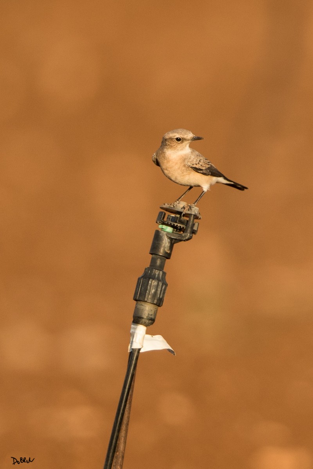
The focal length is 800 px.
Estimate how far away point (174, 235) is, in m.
0.926
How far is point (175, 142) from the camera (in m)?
1.209
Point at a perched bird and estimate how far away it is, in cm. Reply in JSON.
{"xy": [187, 163], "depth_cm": 121.3}
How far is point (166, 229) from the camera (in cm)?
93.6
